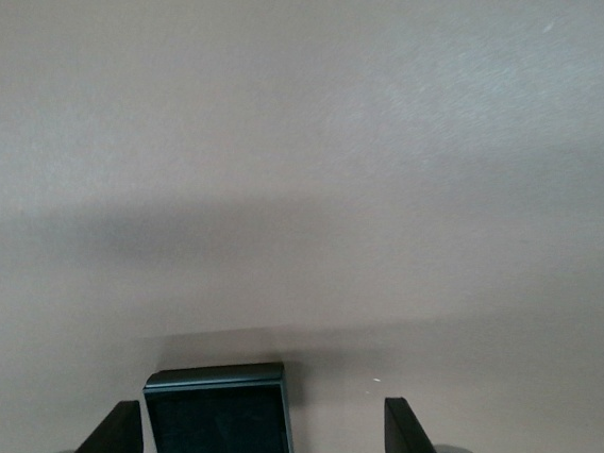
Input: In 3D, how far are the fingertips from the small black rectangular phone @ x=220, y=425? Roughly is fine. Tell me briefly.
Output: About 55 millimetres.
